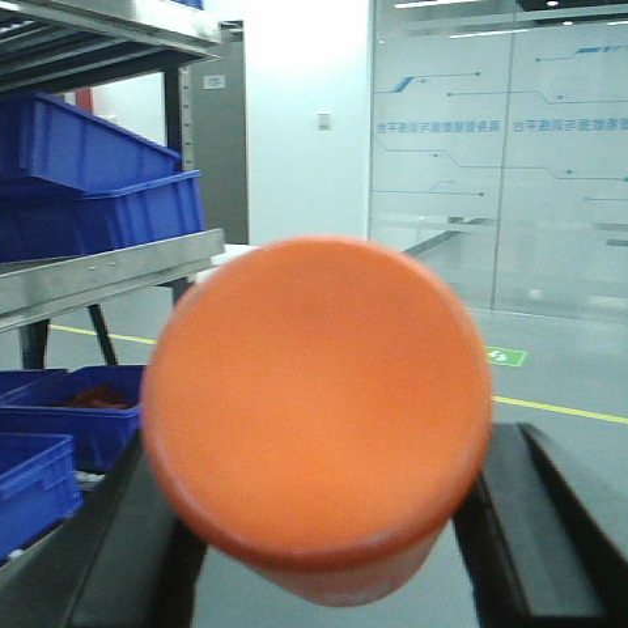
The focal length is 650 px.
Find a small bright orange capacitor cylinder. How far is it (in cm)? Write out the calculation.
Position in the image: (315, 394)
Edges: (231, 554), (406, 255)
Size in the image = √((406 - 231)² + (554 - 255)²) = 346 px
Actual size ≈ 4.3 cm
Depth = focal length · actual size / size in the image = 650 · 4.3 / 346 = 8.1 cm
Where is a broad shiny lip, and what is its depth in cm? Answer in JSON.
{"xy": [50, 280], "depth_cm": 102.6}
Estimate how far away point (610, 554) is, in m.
0.074
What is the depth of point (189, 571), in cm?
9.0
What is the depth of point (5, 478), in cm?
104.0
